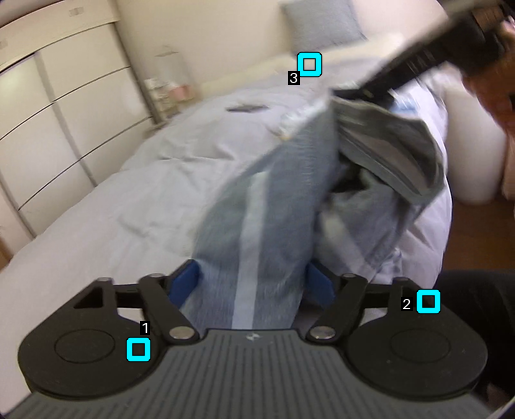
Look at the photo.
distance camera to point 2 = 6.4 centimetres
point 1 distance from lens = 4.8 centimetres
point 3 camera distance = 111.3 centimetres
